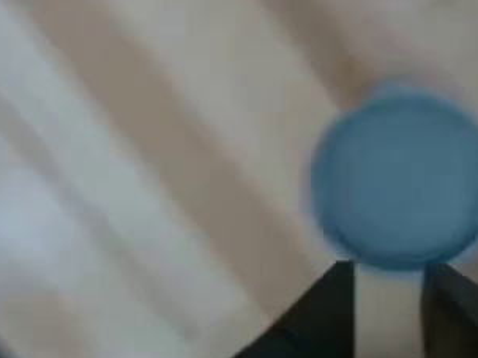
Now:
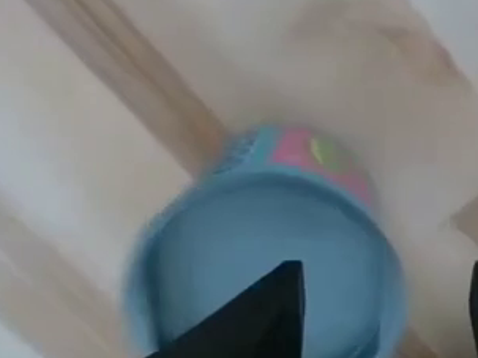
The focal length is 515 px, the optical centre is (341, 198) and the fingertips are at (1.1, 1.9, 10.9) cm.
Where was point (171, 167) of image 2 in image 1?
[326, 106]
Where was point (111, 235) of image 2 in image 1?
[284, 157]
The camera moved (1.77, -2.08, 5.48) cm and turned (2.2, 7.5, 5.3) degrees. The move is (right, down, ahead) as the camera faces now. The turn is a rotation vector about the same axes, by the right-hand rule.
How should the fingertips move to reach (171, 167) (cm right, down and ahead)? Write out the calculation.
In image 1: (326, 106)
Lens distortion: small
With the camera's turn undone = (326, 106) rotated by (-2.2, -7.5, -5.3) degrees = (251, 130)
Shift in x = 251 − 171 = 80 px
Pixels from centre = 251 − 341 = -90 px
Depth = (focal length × move right − pixels from centre × move ahead) / shift = (515 × 1.77 − (-90) × 5.48) / 80 = (911.55 − (-493.2)) / 80 = 1404.75 / 80 = 17.6 cm
Right of the camera = (x − centre x) × depth / focal length = (171 − 341) × 17.6 / 515 = -5.8 cm
Down from the camera = (y − centre y) × depth / focal length = (167 − 198) × 17.6 / 515 = -1.1 cm
Offset = (right, down, depth) − fingertips = (-5.8, -1.1, 17.6) − (1.1, 1.9, 10.9) = (-6.9, -3.0, 6.7) cm
If I closed now, would that point be between the fingertips? no
